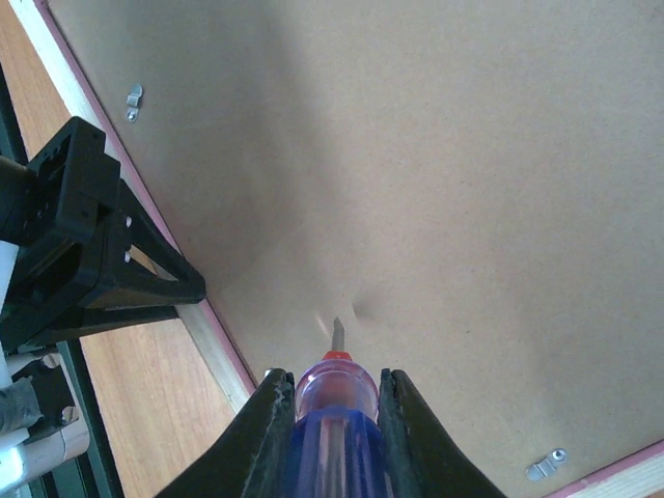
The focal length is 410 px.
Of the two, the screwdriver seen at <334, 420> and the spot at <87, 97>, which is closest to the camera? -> The screwdriver seen at <334, 420>
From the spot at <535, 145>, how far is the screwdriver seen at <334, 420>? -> 7.8 inches
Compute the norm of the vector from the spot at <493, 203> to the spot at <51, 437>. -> 8.6 inches
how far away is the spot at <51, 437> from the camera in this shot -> 5.1 inches
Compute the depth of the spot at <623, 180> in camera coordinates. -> 8.4 inches
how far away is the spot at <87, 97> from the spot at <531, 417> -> 13.2 inches
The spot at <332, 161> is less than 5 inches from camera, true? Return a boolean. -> False
